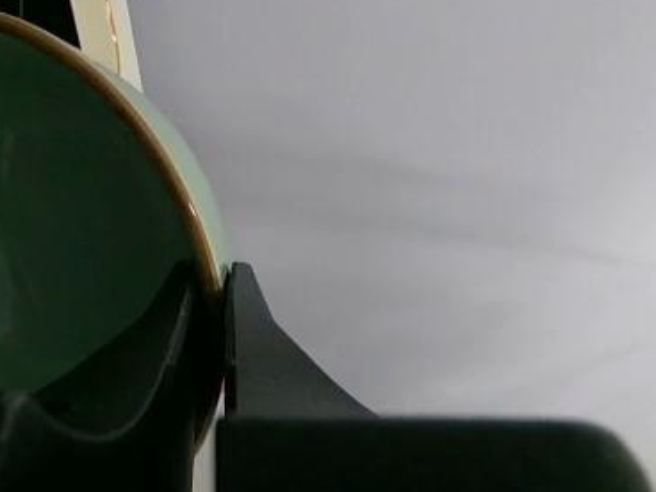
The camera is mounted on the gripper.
**Question:** What distance separates the spot at pixel [508, 131] from the camera (inches)? Number only.
**Answer:** 22.2

**Question:** What distance separates the spot at pixel [245, 88] from the camera (inches)? Number only.
**Answer:** 22.4

**Question:** What distance separates the spot at pixel [410, 139] from the camera (inches)? Number only.
**Answer:** 22.5

**Question:** What distance separates the spot at pixel [621, 380] from the camera (inches)? Number only.
**Answer:** 24.4

**Question:** What distance separates the spot at pixel [592, 344] from the camera (inches)? Number only.
**Answer:** 24.1

**Question:** What distance separates the spot at pixel [352, 175] from the camera (inches)? Number only.
**Answer:** 23.0

**Question:** What's the depth of the spot at pixel [649, 95] in this frame (inches)? Number only.
**Answer:** 21.5

**Question:** Please compute the straight-line distance between the spot at pixel [621, 380] and the spot at pixel [245, 88]. Report lengths in inches. Number only.
**Answer:** 15.6

